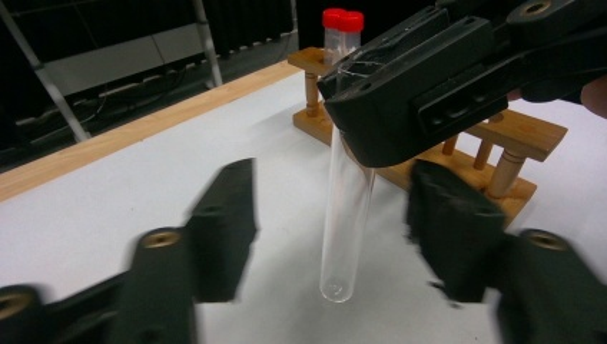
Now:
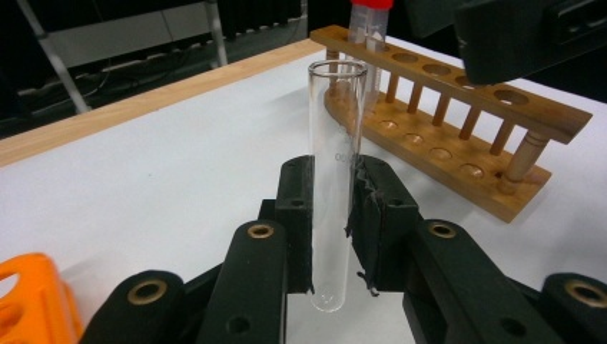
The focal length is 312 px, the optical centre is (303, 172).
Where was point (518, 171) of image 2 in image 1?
[500, 187]
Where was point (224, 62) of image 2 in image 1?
[218, 80]
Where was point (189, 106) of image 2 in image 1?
[174, 135]
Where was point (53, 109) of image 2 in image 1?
[52, 137]
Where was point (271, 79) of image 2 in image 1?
[255, 102]
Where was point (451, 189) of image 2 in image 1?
hidden
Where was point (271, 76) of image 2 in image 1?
[255, 99]
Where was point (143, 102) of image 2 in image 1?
[130, 132]
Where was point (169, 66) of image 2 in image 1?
[165, 87]
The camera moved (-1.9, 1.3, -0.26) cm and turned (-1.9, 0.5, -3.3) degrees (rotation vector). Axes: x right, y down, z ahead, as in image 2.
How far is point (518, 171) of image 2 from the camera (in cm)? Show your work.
Same point in image 1: (500, 187)
Lens distortion: small
Without the rotation = (500, 187) rotated by (1.9, -0.5, 3.3) degrees = (495, 188)
Parallax in x = 495 - 518 = -23 px
Pixels from centre = 495 - 303 = 192 px
Depth = (focal length * move right - pixels from centre * move ahead) / parallax = (312 * (-1.9) - 192 * (-0.26)) / (-23) = (-592.8 - (-49.92)) / (-23) = -542.88 / (-23) = 23.6 cm
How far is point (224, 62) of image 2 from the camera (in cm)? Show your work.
Same point in image 1: (218, 80)
Lens distortion: small
Without the rotation = (218, 80) rotated by (1.9, -0.5, 3.3) degrees = (220, 64)
Parallax in x = 220 - 224 = -4 px, too small to triangulate
Depth by eye ~ 174.6 cm
